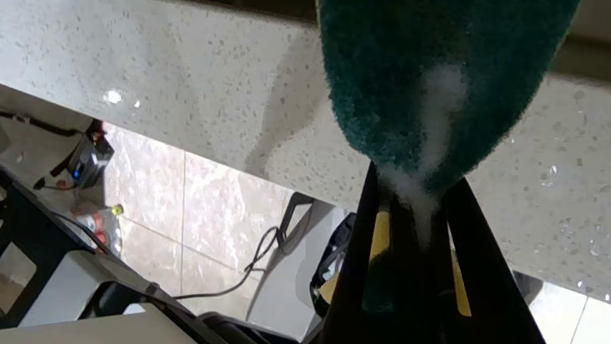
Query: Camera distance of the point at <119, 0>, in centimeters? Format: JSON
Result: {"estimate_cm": 36.3}
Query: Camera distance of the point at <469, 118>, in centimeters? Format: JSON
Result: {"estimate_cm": 9.2}
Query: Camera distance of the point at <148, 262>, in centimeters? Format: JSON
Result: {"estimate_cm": 178.5}
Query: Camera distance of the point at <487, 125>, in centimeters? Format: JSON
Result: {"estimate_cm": 9.2}
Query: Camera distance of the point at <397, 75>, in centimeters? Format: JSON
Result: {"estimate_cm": 9.3}
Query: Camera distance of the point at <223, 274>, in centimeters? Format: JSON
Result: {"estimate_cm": 160.5}
